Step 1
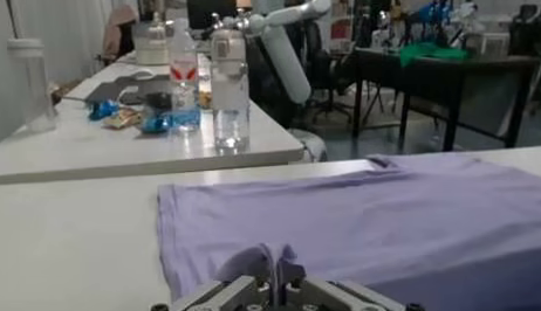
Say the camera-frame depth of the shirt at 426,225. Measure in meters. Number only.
0.44
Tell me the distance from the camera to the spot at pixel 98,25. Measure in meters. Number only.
5.14
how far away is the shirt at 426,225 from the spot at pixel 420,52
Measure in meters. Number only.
2.53
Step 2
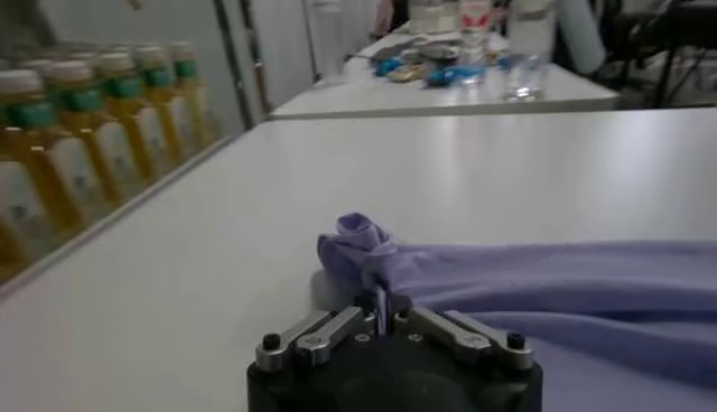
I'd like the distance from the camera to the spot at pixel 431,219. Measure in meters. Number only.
0.31
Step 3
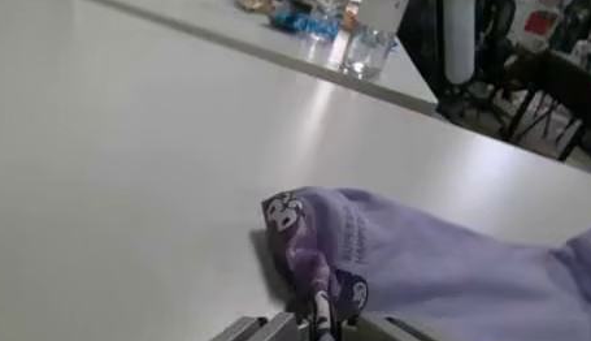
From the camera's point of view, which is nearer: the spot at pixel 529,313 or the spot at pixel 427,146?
spot at pixel 529,313
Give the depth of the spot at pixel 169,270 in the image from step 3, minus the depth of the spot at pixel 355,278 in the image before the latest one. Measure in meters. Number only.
-0.04
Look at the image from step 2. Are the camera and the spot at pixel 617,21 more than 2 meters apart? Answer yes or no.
yes
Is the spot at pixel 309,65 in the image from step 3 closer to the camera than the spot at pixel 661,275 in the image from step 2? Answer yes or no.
no
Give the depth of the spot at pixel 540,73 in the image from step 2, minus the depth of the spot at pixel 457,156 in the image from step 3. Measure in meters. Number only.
0.12
